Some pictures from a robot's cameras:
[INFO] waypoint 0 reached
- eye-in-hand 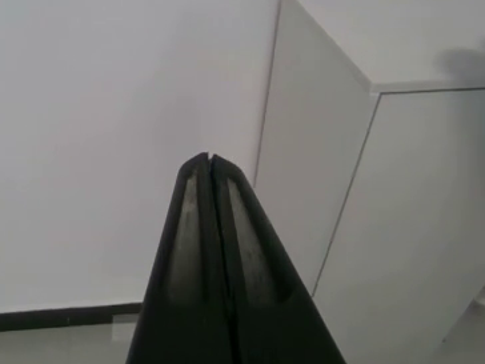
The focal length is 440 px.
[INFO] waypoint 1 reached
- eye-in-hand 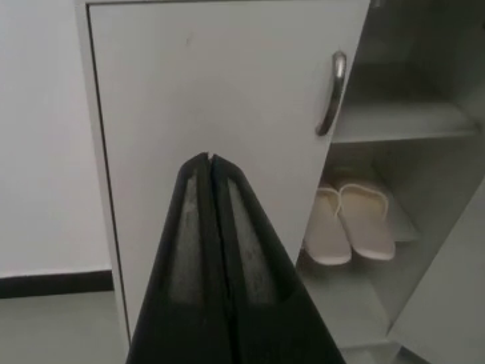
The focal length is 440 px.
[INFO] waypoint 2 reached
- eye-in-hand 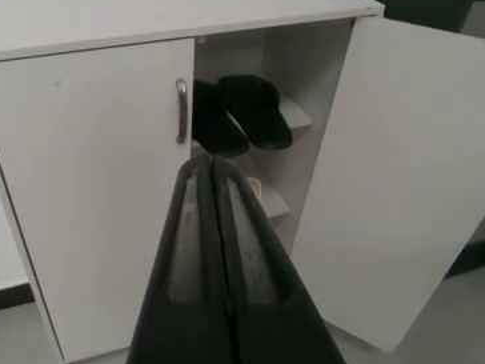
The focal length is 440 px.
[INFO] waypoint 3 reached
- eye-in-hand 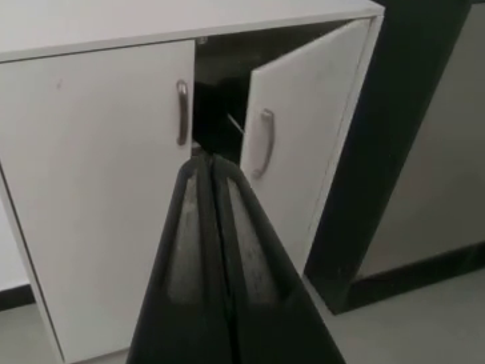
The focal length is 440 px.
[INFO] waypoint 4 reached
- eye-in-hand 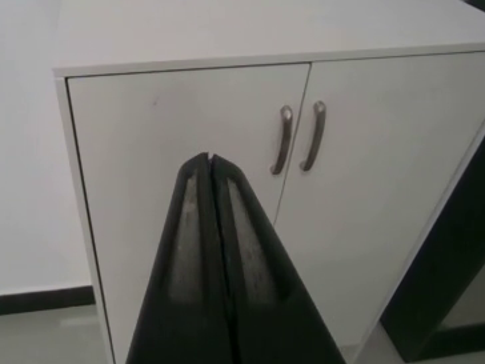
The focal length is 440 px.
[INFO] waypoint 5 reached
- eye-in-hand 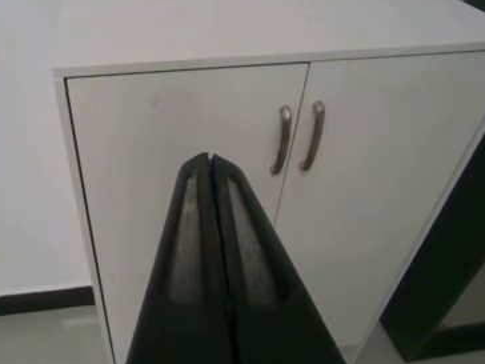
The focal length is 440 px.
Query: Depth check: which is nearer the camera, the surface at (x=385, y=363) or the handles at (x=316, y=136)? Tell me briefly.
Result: That would be the handles at (x=316, y=136).
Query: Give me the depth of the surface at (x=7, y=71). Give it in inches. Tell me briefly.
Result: About 23.4 inches.
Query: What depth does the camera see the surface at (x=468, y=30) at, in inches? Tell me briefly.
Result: 19.6 inches or so.
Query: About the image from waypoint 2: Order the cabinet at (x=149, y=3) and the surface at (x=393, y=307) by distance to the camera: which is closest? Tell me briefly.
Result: Going with the cabinet at (x=149, y=3).
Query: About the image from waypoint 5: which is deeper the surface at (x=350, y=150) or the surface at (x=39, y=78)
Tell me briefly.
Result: The surface at (x=39, y=78) is further away.
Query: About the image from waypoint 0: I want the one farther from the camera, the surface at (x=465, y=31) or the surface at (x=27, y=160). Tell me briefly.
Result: The surface at (x=27, y=160) is deeper.
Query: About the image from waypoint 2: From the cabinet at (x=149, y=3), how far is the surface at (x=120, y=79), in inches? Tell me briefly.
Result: Roughly 4.5 inches.
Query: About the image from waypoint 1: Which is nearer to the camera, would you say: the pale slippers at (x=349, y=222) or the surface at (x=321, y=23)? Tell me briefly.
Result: The surface at (x=321, y=23), by the look of it.
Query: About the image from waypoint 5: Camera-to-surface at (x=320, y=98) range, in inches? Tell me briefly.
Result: Its depth is about 17.9 inches.
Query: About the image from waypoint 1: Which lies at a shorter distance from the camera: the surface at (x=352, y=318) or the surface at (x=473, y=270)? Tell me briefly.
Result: the surface at (x=473, y=270)
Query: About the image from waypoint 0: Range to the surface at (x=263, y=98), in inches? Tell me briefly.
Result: It's roughly 25.4 inches from the lens.
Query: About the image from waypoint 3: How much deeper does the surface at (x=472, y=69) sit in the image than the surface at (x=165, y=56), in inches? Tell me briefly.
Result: It's 9.7 inches deeper.
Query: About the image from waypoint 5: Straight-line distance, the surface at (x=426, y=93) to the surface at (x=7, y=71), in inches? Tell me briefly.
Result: Roughly 21.4 inches.
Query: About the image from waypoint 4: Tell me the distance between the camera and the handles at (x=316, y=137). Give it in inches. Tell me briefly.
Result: 18.6 inches.
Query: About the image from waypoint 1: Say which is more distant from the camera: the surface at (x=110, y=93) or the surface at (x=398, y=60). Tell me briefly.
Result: That's the surface at (x=398, y=60).
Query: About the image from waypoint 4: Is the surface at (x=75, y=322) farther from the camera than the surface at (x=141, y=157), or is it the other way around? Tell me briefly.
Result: Farther: the surface at (x=75, y=322)
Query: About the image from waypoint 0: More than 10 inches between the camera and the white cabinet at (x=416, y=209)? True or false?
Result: True.
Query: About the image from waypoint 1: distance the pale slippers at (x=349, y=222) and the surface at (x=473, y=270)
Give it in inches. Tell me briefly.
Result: Close to 6.7 inches.
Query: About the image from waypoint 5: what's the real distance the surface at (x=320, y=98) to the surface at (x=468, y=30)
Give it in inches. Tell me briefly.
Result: 7.0 inches
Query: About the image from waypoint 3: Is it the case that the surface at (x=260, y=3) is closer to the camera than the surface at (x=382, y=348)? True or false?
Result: True.
